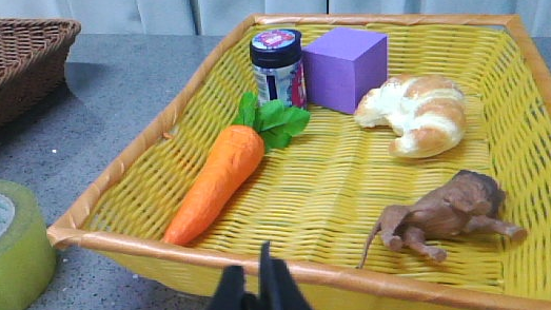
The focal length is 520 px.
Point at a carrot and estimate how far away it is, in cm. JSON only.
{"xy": [264, 128], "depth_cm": 46.4}
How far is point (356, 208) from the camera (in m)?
0.392
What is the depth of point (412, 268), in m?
0.333
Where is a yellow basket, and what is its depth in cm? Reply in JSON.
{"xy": [316, 196], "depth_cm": 40.9}
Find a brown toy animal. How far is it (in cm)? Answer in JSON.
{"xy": [466, 204], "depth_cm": 33.2}
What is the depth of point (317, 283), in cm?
25.3
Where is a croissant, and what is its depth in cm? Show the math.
Position in the image: (421, 107)
Edges: (354, 116), (465, 116)
Apparent size = 465 - 354 = 111 px
True size ≈ 9.6 cm
Depth = focal length · true size / apparent size = 520 · 9.6 / 111 = 45.0 cm
